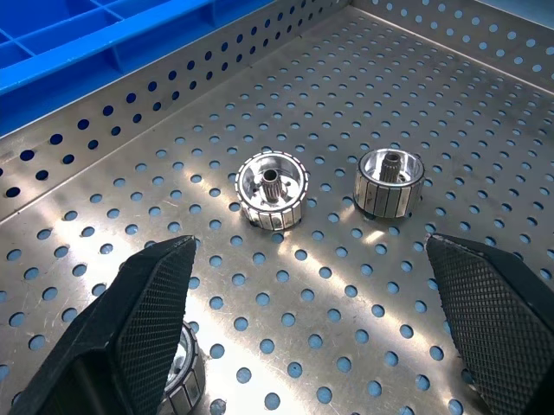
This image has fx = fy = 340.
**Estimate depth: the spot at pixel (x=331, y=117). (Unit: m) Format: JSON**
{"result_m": 0.255}

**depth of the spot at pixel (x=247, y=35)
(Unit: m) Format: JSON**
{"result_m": 0.257}

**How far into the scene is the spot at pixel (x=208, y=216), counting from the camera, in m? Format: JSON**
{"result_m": 0.192}

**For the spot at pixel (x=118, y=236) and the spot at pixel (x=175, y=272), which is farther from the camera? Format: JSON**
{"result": "spot at pixel (x=118, y=236)"}

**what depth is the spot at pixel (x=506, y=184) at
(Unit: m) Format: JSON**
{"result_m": 0.229}

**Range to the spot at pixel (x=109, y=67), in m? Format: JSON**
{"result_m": 0.190}

